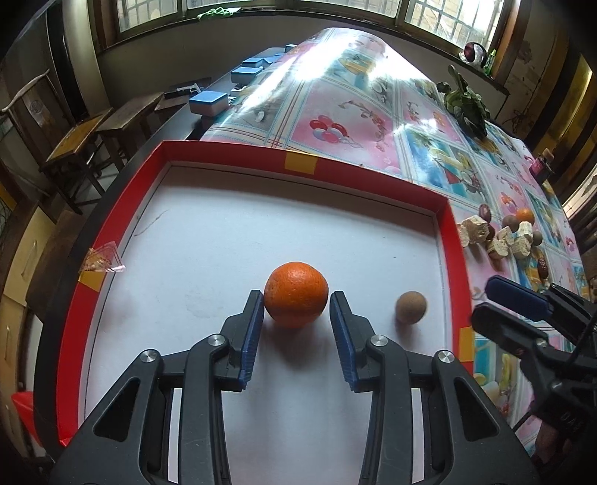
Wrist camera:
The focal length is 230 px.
The small brown fruit located at (410, 306) closer than 0.076 m to the lens?
no

Is the point at (293, 216) nearer the camera than the patterned tablecloth located at (358, 123) is?
yes

At which pixel can you see a red-rimmed tray, and how far away, in metres?
(358, 175), 0.176 m

Is the point at (175, 187) at less than 0.4 m from the camera?
yes

